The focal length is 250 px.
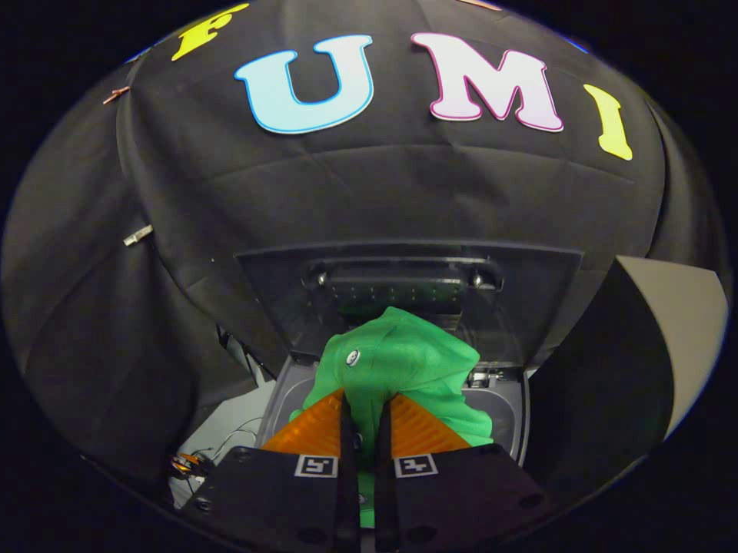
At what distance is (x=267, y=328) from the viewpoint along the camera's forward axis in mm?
955

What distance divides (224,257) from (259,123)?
19.55 inches

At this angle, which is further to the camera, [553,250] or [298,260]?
[298,260]

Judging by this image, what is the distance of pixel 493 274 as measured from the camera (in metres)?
0.221

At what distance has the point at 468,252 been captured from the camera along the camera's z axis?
216mm

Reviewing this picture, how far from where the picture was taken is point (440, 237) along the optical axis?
63.1cm

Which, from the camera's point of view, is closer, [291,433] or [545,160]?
[291,433]

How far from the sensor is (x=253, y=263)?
0.269 m

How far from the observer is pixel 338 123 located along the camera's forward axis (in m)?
0.456

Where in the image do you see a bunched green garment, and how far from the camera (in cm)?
[407, 369], 13.3 cm

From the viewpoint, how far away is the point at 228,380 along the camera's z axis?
1.030m

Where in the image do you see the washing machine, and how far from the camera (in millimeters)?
[511,408], 255 millimeters

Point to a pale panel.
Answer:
(684, 329)

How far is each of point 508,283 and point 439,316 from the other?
0.276 feet

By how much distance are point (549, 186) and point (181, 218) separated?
1.078 meters

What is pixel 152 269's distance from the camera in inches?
25.62

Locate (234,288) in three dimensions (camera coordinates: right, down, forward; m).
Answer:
(-0.485, 0.045, 0.820)

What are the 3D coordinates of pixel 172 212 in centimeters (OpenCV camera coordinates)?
(-63.8, -25.0, 61.1)

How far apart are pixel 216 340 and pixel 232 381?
307mm

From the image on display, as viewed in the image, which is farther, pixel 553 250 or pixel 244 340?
pixel 244 340
